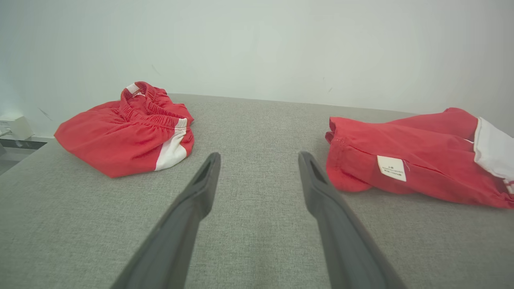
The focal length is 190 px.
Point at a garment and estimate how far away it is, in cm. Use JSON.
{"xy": [129, 137], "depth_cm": 23.0}
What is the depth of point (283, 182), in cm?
23.7
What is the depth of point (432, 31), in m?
0.545
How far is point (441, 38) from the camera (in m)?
0.554
